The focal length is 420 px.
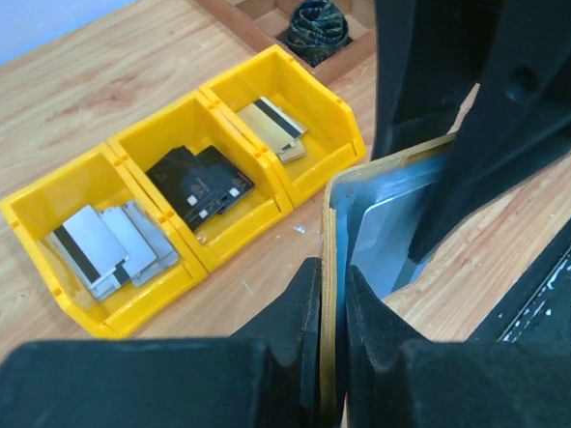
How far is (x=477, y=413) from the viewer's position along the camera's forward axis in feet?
0.099

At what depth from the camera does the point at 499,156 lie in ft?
0.428

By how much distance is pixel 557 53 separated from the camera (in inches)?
3.70

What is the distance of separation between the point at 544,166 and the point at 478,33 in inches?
2.24

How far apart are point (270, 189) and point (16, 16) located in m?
0.448

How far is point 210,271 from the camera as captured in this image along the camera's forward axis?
46.2cm

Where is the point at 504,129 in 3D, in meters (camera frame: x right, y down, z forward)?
(0.063, -0.024, 0.113)

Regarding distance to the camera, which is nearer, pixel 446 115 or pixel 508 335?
pixel 446 115

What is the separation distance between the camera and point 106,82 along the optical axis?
24.60 inches

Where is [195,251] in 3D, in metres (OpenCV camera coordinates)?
(-0.091, 0.039, 0.446)

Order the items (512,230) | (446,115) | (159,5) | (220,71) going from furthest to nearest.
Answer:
(159,5) → (220,71) → (512,230) → (446,115)

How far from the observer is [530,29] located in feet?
0.316

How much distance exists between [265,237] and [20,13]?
1.533 feet

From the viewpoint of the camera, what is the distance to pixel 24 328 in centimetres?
47.4

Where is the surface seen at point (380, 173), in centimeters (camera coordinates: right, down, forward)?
(3.1, -1.3, 13.5)

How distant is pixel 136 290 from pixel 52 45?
416 millimetres

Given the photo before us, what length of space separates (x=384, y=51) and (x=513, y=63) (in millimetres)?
45

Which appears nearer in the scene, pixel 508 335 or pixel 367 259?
pixel 367 259

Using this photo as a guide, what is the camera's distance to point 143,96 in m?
0.611

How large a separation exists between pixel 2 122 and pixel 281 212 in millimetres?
402

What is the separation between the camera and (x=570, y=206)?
511 millimetres

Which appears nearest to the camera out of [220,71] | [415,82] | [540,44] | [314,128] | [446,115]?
[540,44]

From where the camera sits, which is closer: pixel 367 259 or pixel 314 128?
pixel 367 259
